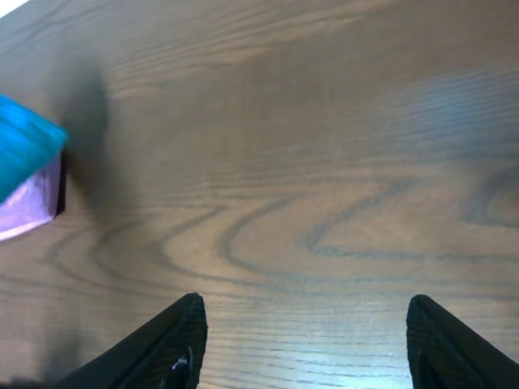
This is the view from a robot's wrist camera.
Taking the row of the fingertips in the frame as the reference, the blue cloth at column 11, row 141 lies above it.
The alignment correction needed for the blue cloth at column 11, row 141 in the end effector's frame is 328 mm left and 37 mm down.
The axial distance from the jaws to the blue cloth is 303 mm.
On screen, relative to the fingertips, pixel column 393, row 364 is lower.
